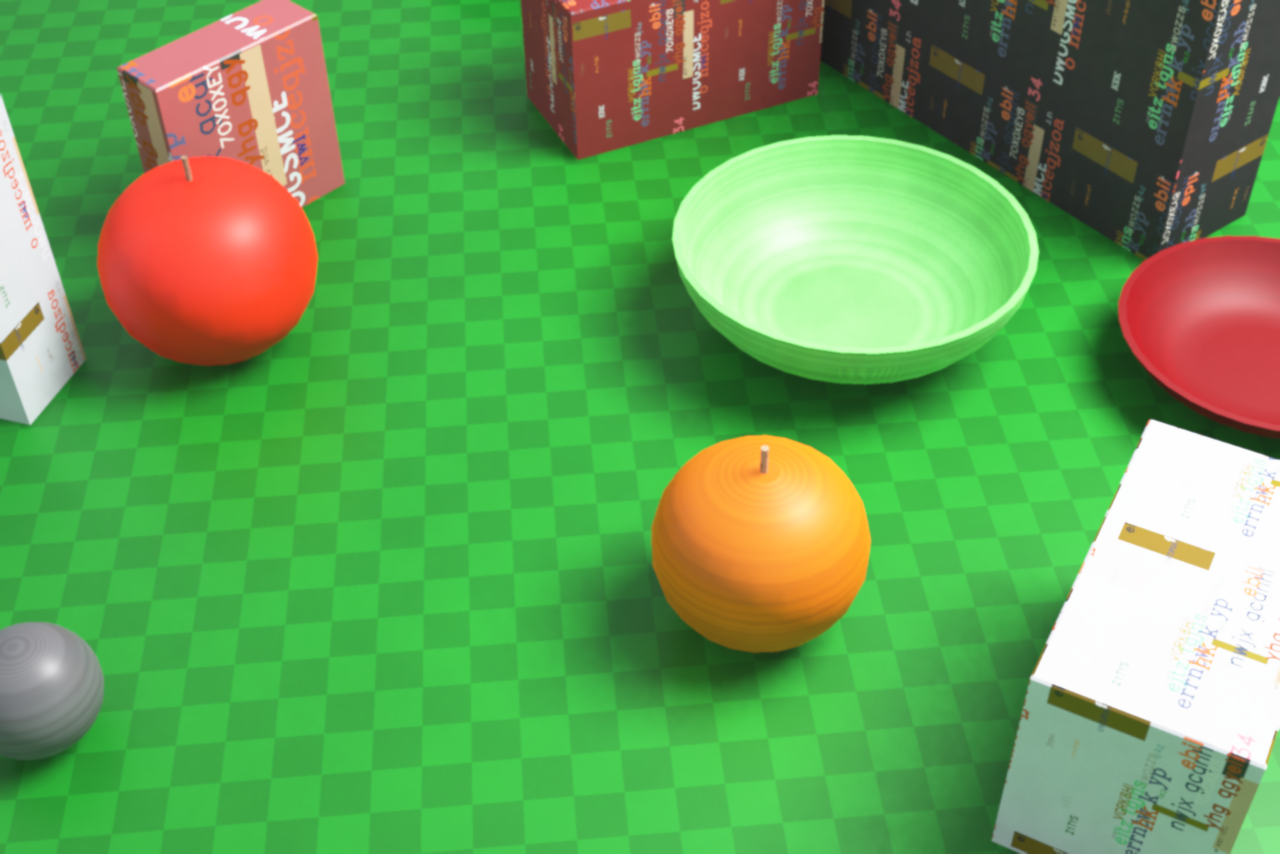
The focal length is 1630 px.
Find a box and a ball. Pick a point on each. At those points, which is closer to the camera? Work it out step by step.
Box: pixel (241, 98), depth ≈ 68.1 cm
Ball: pixel (46, 690), depth ≈ 49.4 cm
Comparison: 49.4 < 68.1
Closer to the camera: ball
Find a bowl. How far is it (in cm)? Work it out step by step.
Location: (854, 257)
Edges: (675, 253), (1036, 266)
Span in the image = √((1036 - 675)² + (266 - 253)²) = 361 px
Physical span ≈ 14.0 cm
Distance = focal length × physical span / span in the image = 1630 × 14.0 / 361 = 63.2 cm
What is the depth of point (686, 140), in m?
0.772
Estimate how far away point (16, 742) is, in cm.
49.5
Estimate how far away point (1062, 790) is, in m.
0.460
